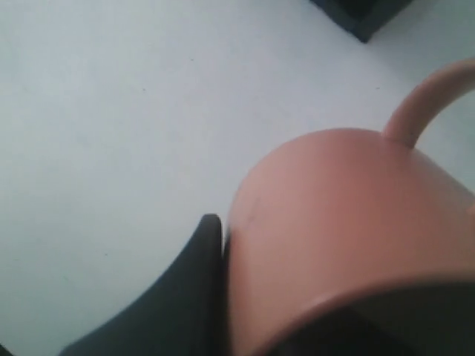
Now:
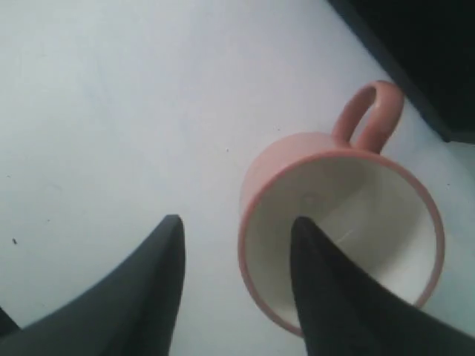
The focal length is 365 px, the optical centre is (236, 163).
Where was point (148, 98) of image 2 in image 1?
[53, 48]
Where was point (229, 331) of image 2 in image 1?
hidden
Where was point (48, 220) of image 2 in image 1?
out of view
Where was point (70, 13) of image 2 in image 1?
out of view
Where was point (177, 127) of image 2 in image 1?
[87, 74]
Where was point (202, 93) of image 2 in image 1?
[107, 35]
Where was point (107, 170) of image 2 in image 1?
[24, 130]
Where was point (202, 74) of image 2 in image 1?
[105, 15]
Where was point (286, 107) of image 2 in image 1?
[193, 36]
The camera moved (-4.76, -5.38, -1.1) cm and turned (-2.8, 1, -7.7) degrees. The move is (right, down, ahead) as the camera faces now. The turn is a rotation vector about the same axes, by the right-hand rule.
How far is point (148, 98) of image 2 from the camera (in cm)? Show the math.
In image 1: (53, 48)
Lens distortion: small
With the camera's turn undone = (53, 48) rotated by (2.8, -1, 7.7) degrees = (60, 2)
Shift in y = 2 - 98 = -96 px
Pixels from centre = 2 - 163 = -161 px
Depth = (focal length × move down - pixels from centre × move ahead) / shift = (365 × (-5.38) - (-161) × (-1.1)) / (-96) = (-1963.7 - 177.1) / (-96) = -2140.8 / (-96) = 22.3 cm
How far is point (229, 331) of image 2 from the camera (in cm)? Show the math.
In image 1: hidden, so can't triangulate
Depth ≈ 23.8 cm
